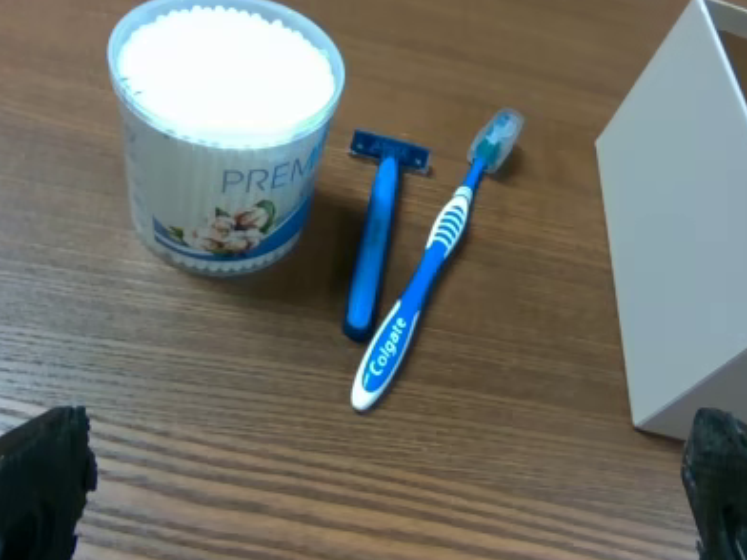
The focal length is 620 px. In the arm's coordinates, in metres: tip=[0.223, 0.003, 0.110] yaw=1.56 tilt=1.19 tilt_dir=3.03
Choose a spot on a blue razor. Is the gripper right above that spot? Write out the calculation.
Blue razor: at (401, 155)
Where the gripper would land: below the image
Offset right in the image ≈ 0.033 m
Offset up in the image ≈ 0.193 m
Image right, in the arm's axes = (cos(yaw), sin(yaw)) = (cos(1.56), sin(1.56)) = (0.011, 1.000)
Image up, in the arm's axes = (-sin(yaw), cos(yaw)) = (-1.000, 0.011)
Move = offset right · image right + offset up · image up = 0.033 · (0.011, 1.000) + 0.193 · (-1.000, 0.011) = (-0.193, 0.035) m
Target = tip + move = (0.223, 0.003) + (-0.193, 0.035) = (0.030, 0.038) m
Length of the move = √((-0.193)² + 0.035²) = 0.196 m
Lined up (within 0.02 m)? 0.196 ≥ 0.02, so no
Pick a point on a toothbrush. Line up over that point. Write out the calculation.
Toothbrush: at (498, 134)
Where the gripper would land: below the image
Offset right in the image ≈ 0.081 m
Offset up in the image ≈ 0.207 m
Image right, in the arm's axes = (cos(yaw), sin(yaw)) = (cos(1.56), sin(1.56)) = (0.011, 1.000)
Image up, in the arm's axes = (-sin(yaw), cos(yaw)) = (-1.000, 0.011)
Move = offset right · image right + offset up · image up = 0.081 · (0.011, 1.000) + 0.207 · (-1.000, 0.011) = (-0.206, 0.083) m
Target = tip + move = (0.223, 0.003) + (-0.206, 0.083) = (0.017, 0.086) m
Length of the move = √((-0.206)² + 0.083²) = 0.222 m
Already lined up (within 0.02 m)? 0.222 ≥ 0.02, so no
